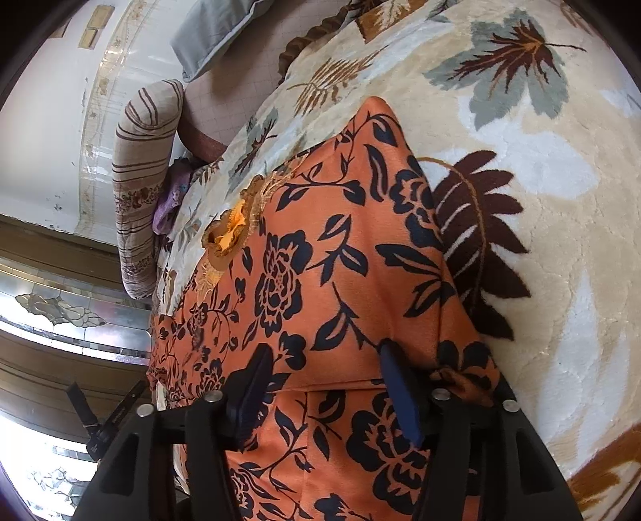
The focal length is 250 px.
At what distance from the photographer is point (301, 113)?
0.830 feet

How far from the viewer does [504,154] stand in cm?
9.2

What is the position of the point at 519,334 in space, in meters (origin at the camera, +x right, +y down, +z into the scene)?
(0.082, 0.022, 0.078)

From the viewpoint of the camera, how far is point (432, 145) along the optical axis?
0.419ft

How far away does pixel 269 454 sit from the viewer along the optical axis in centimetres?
14.7

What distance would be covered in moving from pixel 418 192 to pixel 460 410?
0.103 meters

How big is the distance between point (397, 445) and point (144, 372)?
4.032 feet

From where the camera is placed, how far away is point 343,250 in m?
0.142

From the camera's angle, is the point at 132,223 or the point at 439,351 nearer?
the point at 439,351

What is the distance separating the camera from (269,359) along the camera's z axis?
0.110 m

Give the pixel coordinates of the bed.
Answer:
(561,241)

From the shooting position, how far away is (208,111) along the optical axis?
0.397m

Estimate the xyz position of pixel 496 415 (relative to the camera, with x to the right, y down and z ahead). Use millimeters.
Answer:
(59, 46, 61)

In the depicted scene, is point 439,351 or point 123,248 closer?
point 439,351

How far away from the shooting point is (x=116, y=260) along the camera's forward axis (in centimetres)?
94.8

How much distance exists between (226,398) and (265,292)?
0.382ft

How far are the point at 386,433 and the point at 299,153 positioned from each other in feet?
0.770

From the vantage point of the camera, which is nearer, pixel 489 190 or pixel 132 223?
pixel 489 190
